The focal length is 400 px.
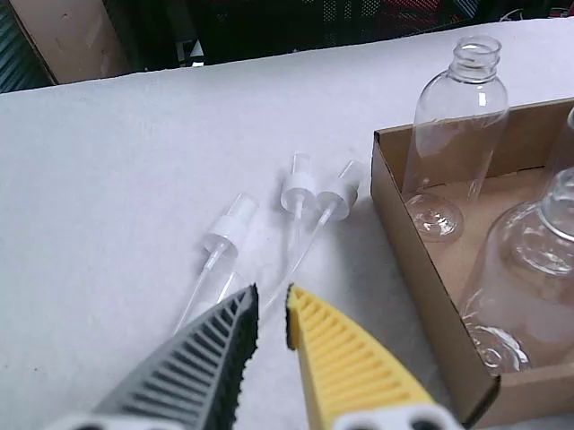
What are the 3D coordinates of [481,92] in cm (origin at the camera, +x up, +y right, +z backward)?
(5.6, 8.8, -18.5)

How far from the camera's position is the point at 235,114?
0.373 meters

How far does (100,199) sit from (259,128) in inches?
5.57

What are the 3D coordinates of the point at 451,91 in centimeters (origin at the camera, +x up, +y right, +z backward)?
(5.8, 7.6, -18.8)

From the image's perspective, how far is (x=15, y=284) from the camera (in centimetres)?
25.3

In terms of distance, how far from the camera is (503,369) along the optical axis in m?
0.191

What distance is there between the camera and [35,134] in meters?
0.372

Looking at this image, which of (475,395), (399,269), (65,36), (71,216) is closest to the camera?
(475,395)

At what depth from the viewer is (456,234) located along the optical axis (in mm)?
245

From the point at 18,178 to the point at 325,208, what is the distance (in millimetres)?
253

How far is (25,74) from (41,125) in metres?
0.869

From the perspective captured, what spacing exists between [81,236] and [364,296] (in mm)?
193

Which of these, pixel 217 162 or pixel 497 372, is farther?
pixel 217 162

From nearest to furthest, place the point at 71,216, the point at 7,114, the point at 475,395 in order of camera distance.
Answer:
1. the point at 475,395
2. the point at 71,216
3. the point at 7,114

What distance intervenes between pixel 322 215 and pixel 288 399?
110 millimetres

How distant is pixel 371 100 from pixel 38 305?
0.302 m

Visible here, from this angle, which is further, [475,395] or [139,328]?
[139,328]

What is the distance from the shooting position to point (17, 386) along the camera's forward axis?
20.7 cm

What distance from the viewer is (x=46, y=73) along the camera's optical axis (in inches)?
45.33

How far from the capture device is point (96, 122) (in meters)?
0.380

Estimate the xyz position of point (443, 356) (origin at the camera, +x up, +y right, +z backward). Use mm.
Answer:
(-64, 71, -185)

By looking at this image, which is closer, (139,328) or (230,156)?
(139,328)

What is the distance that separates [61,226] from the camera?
0.286m
